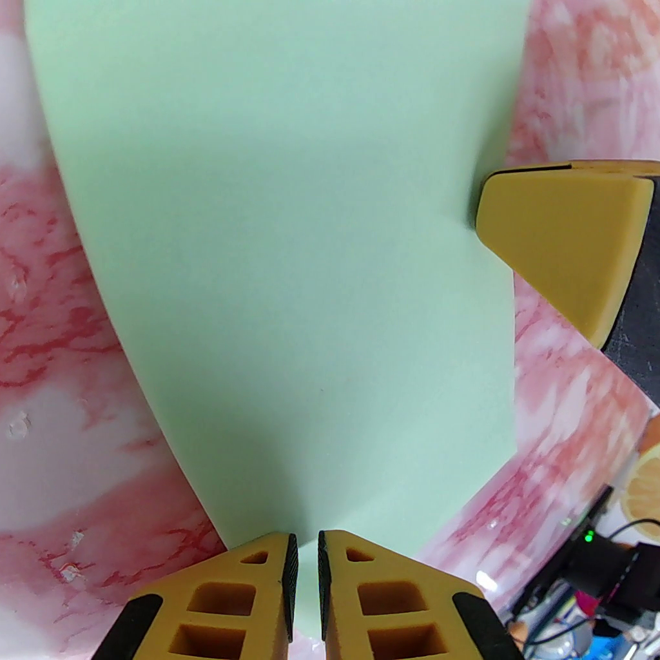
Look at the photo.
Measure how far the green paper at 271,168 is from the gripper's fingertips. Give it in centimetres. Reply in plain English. Measured at the fingertips, my distance to the green paper at 271,168 is 7.6 cm.
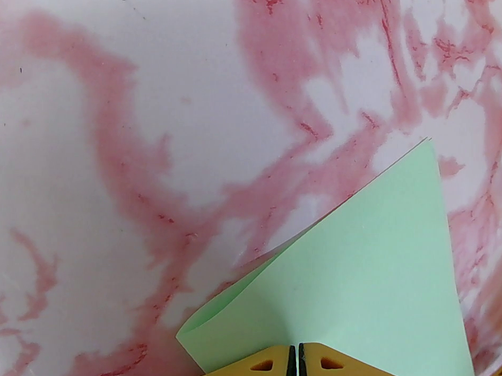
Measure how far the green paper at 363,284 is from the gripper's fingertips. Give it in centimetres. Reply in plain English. Measured at the fingertips, my distance to the green paper at 363,284 is 3.3 cm.
